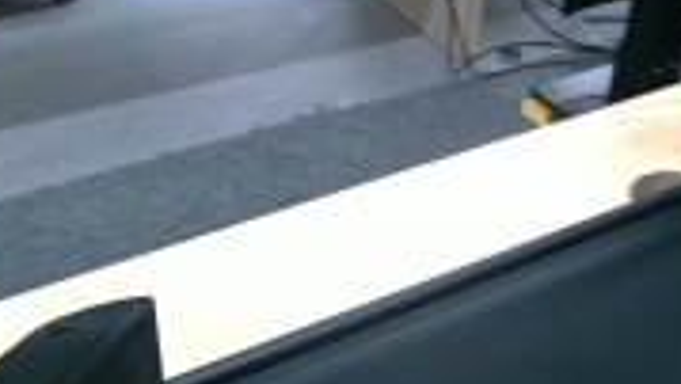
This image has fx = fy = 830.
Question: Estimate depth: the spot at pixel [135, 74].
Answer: The camera is 1.95 m from the spot at pixel [135, 74].

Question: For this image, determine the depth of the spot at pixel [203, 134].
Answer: Roughly 1.75 m from the viewpoint.

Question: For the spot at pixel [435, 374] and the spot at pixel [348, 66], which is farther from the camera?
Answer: The spot at pixel [348, 66] lies farther out.

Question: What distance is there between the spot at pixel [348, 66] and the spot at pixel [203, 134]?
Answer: ~0.41 m

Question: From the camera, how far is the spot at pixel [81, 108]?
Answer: Roughly 1.83 m.

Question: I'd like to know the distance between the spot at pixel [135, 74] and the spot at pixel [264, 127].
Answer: ~0.38 m

